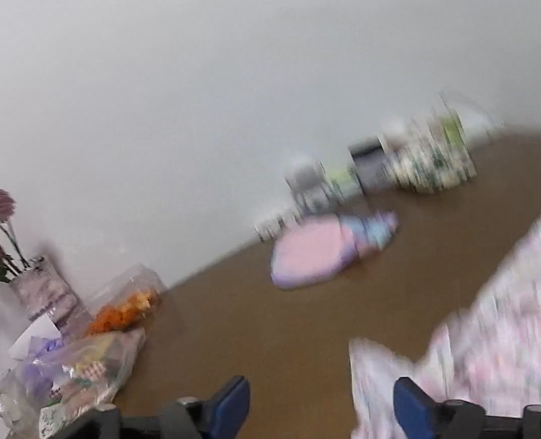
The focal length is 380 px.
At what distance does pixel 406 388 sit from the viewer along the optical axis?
11.2cm

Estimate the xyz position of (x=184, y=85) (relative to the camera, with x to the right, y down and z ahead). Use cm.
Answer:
(-20.3, -31.4, 81.9)

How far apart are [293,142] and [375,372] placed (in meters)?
0.66

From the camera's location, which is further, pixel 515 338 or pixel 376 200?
pixel 376 200

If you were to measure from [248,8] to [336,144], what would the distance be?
0.40m

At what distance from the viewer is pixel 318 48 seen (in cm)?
83.1

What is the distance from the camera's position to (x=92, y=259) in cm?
86.4

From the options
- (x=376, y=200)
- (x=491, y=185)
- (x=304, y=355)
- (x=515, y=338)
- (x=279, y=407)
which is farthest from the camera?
(x=376, y=200)

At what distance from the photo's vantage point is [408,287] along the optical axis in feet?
1.28

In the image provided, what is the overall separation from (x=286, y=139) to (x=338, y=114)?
13.7cm

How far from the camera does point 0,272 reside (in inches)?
27.70

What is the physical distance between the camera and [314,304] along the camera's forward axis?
0.46 metres

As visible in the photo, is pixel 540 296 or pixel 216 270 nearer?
pixel 540 296

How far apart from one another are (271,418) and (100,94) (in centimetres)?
80.5

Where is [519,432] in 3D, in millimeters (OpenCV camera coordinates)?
(62, 51, 67)

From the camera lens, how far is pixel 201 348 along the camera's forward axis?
1.621 ft

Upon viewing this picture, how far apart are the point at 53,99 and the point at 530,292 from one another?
0.99m

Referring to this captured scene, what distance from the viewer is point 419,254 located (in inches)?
17.66

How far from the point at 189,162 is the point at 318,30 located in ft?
1.43

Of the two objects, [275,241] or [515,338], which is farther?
[275,241]

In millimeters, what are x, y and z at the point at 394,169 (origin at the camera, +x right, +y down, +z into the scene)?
(242, -105, 720)

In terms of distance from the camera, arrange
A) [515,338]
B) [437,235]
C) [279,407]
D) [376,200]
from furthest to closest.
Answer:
[376,200] → [437,235] → [279,407] → [515,338]

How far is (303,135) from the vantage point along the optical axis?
86.7cm
